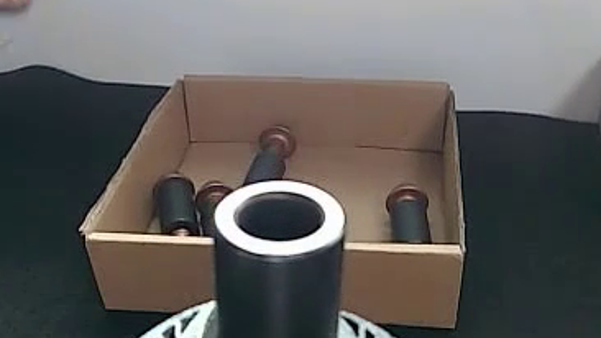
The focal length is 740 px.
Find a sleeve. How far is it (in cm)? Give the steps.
Pixel: (278, 264)
Edge pixels: (215, 287), (340, 287)
Size in pixels = 340 − 215 = 125 px
Real size ≈ 1.8 cm
Depth = focal length × real size / size in pixels = 740 × 1.8 / 125 = 10.7 cm
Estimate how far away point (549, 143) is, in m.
0.444
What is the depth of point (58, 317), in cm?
33.3
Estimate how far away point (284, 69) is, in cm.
48.4
